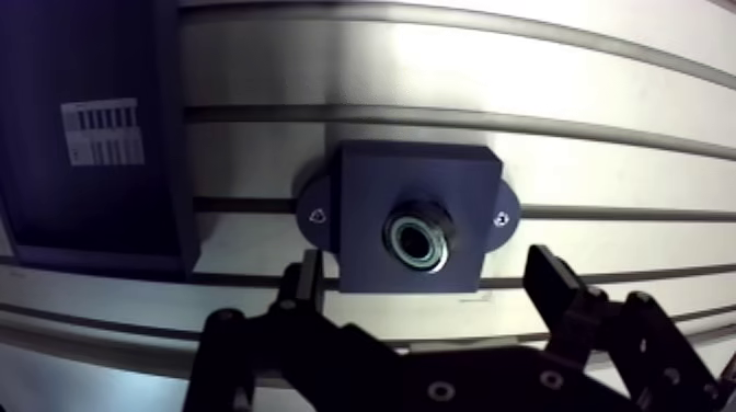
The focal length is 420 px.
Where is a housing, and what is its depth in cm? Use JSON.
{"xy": [367, 181], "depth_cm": 18.8}
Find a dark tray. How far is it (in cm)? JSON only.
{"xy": [87, 208], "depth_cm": 20.9}
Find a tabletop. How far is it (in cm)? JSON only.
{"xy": [613, 142], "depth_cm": 20.7}
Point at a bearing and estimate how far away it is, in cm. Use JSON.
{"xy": [418, 238], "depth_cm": 19.5}
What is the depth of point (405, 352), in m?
0.27
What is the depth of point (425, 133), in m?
0.20
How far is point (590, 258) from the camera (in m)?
0.24
